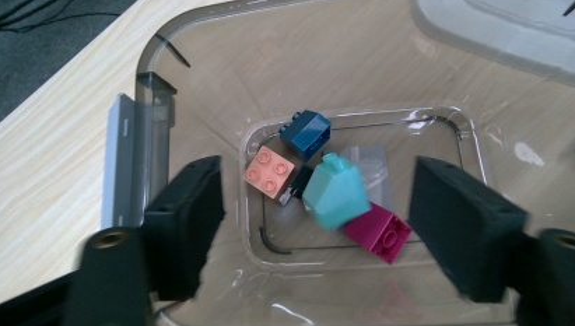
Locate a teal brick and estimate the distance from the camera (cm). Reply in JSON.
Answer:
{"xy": [336, 190], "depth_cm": 21.2}

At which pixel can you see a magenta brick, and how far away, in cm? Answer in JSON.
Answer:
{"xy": [379, 231], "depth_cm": 20.7}

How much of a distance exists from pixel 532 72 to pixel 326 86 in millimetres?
174

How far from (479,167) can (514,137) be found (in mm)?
39

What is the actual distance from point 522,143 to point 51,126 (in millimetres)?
440

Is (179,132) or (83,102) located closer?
(179,132)

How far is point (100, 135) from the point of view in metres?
0.301

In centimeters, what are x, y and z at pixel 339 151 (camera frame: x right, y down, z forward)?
(4.4, -1.0, 26.0)

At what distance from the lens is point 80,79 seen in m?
0.320

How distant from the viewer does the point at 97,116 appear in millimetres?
306

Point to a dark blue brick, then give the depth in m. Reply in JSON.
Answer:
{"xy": [307, 135], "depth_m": 0.233}

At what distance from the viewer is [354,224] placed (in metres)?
0.224

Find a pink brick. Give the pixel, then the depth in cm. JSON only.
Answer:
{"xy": [272, 169], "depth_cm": 24.0}

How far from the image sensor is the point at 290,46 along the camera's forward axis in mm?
293

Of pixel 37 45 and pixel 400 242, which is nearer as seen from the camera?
pixel 400 242

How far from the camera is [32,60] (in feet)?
3.791

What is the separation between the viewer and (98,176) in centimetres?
29.0

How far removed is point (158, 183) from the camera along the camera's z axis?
15.2cm

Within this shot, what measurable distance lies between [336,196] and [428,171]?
12.3 centimetres

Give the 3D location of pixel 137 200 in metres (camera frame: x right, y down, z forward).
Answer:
(-0.071, 0.018, 0.145)

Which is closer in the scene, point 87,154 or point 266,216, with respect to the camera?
point 266,216
